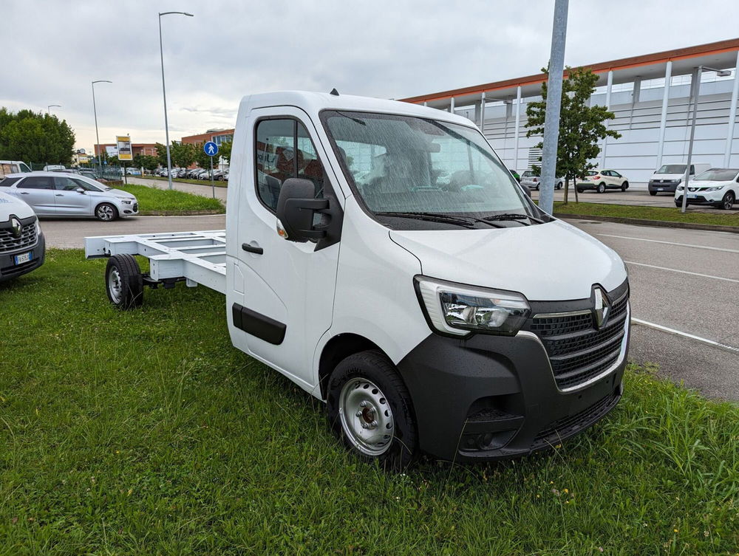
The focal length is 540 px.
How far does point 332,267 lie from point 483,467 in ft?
4.79

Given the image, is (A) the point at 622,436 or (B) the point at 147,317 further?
(B) the point at 147,317

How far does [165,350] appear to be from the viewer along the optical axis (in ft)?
16.1

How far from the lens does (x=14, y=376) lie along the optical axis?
4242mm

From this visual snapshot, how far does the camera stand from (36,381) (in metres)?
4.17

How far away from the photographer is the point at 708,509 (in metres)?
2.77

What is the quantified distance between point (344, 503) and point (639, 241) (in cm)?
1285

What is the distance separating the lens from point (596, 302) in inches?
107

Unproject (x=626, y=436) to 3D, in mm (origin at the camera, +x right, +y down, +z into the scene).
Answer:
(1646, 1018, 3459)

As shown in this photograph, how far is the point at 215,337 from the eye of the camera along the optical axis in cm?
530

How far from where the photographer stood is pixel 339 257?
9.78 feet

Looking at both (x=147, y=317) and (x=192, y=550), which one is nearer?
(x=192, y=550)

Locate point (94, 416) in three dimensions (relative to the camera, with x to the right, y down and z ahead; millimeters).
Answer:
(-1873, 940, 3672)

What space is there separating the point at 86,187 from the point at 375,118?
1728 centimetres

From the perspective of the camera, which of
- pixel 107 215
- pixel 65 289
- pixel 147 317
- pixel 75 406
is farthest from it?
pixel 107 215

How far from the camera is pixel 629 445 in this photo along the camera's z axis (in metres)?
3.38

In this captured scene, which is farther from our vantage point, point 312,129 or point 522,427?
point 312,129

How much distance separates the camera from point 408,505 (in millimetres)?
2760

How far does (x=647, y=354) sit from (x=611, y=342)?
8.63ft

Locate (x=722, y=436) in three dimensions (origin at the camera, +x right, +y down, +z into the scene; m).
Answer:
(2.26, 1.02, 3.46)

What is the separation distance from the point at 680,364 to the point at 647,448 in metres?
1.95

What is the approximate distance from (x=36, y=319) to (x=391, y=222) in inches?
184

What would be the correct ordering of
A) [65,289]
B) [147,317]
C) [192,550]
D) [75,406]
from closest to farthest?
[192,550]
[75,406]
[147,317]
[65,289]
